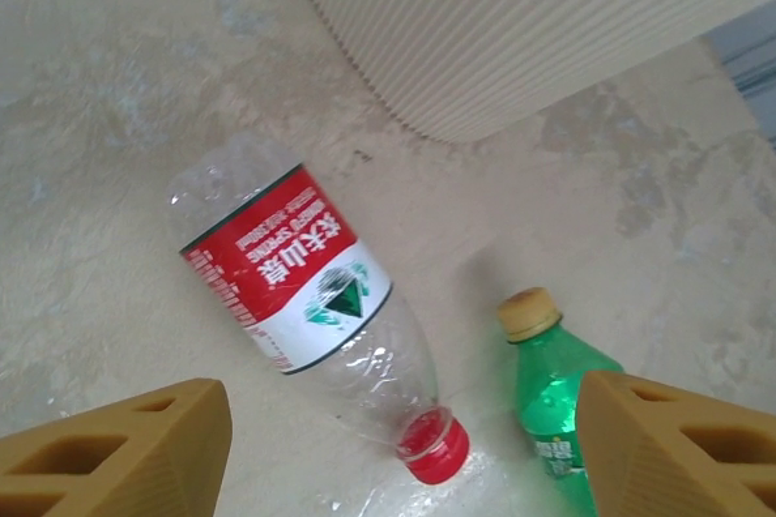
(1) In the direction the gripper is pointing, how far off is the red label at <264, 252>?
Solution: 92 millimeters
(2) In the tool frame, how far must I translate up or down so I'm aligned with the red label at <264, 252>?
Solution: Down: 24 millimeters
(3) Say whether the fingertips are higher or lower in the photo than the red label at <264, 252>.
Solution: Lower
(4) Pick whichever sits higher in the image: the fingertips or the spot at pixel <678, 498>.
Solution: The fingertips
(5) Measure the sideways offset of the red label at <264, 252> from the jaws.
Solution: Left: 49 millimeters
